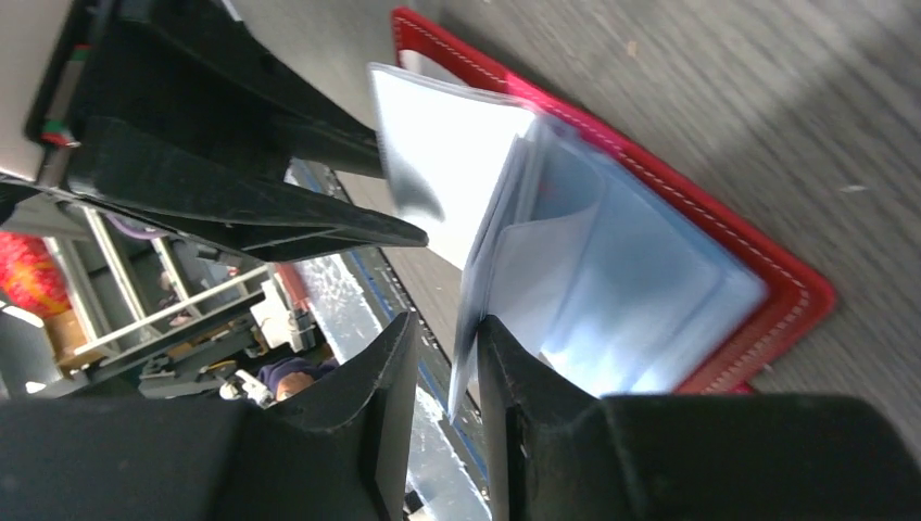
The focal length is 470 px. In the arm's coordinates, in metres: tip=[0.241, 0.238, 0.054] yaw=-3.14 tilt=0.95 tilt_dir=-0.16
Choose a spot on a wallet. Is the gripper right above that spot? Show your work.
Wallet: pixel (638, 287)
Where the gripper would land: (556, 261)
Error right in the image ≈ 0.036 m
Error up in the image ≈ 0.021 m, ignoring height (the point only appears below the landing spot because of the viewpoint)
Image right, in the arm's axes = (cos(yaw), sin(yaw)) = (cos(-3.14), sin(-3.14)) = (-1.000, -0.002)
Image up, in the arm's axes = (-sin(yaw), cos(yaw)) = (0.002, -1.000)
Move = error right * image right + error up * image up = 0.036 * (-1.000, -0.002) + 0.021 * (0.002, -1.000) = (-0.036, -0.021) m
New position = tip + move = (0.241, 0.238) + (-0.036, -0.021) = (0.205, 0.217) m
Distance to move = sqrt((-0.036)^2 + (-0.021)^2) = 0.042 m
Lined up (within 0.02 m)? 0.042 >= 0.02, so no
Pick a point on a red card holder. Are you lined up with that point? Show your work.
Red card holder: pixel (797, 304)
Where the gripper would land: (556, 261)
Error right in the image ≈ 0.069 m
Error up in the image ≈ 0.041 m, ignoring height (the point only appears below the landing spot because of the viewpoint)
Image right, in the arm's axes = (cos(yaw), sin(yaw)) = (cos(-3.14), sin(-3.14)) = (-1.000, -0.002)
Image up, in the arm's axes = (-sin(yaw), cos(yaw)) = (0.002, -1.000)
Move = error right * image right + error up * image up = 0.069 * (-1.000, -0.002) + 0.041 * (0.002, -1.000) = (-0.069, -0.041) m
New position = tip + move = (0.241, 0.238) + (-0.069, -0.041) = (0.172, 0.197) m
Distance to move = sqrt((-0.069)^2 + (-0.041)^2) = 0.080 m
Lined up (within 0.02 m)? 0.080 >= 0.02, so no
